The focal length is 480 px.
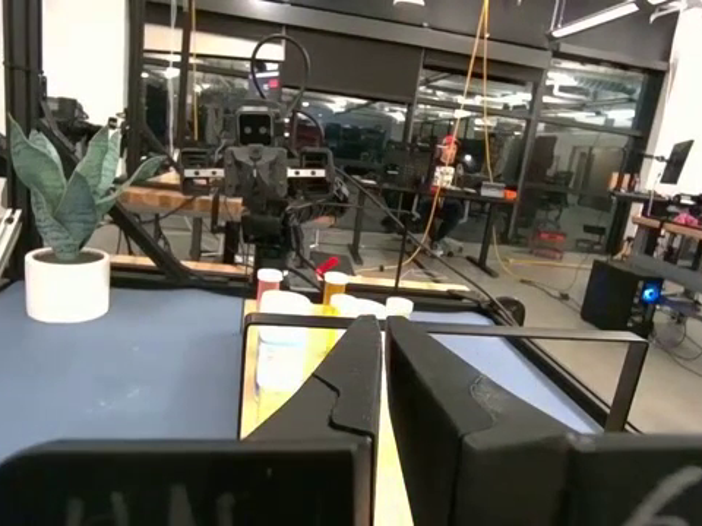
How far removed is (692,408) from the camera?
237.3cm

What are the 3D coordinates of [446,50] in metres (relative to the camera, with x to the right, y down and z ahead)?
(0.855, -1.901, 4.235)

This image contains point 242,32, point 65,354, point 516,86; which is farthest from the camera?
point 516,86

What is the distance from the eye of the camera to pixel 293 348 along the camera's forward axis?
368 millimetres

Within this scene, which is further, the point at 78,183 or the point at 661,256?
the point at 661,256

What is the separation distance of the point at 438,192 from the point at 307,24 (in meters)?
1.793

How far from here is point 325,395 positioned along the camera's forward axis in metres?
0.069

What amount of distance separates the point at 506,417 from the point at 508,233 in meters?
4.960

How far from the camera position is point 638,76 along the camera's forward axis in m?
4.647

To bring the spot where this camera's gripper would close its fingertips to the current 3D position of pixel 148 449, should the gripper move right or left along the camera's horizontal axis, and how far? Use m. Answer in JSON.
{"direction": "left", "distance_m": 0.024}

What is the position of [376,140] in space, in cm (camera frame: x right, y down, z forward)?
(22.7, -108.8, 424.2)

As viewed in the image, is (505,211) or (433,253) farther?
(505,211)

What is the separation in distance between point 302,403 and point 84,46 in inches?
165.18

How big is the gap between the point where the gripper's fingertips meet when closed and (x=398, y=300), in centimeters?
38.3

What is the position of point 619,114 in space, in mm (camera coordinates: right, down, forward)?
(2656, -1469, 4695)

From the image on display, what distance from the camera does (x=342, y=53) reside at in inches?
160.76

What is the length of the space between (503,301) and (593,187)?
182.50 inches

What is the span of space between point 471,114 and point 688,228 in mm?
2091

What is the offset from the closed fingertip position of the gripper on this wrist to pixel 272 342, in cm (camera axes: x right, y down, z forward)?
(-6.9, 4.3, 25.4)

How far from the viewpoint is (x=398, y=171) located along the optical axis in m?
4.141

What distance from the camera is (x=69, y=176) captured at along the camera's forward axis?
26.38 inches

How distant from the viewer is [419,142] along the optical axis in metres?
4.212

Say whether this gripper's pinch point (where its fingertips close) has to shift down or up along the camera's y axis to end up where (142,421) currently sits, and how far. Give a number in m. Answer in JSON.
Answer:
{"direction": "down", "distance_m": 0.120}

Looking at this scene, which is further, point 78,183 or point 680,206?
point 680,206

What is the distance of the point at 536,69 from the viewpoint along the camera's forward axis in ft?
14.801

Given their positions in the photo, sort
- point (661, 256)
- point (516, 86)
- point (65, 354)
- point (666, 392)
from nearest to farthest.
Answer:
point (65, 354)
point (666, 392)
point (661, 256)
point (516, 86)

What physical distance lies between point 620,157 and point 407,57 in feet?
7.929
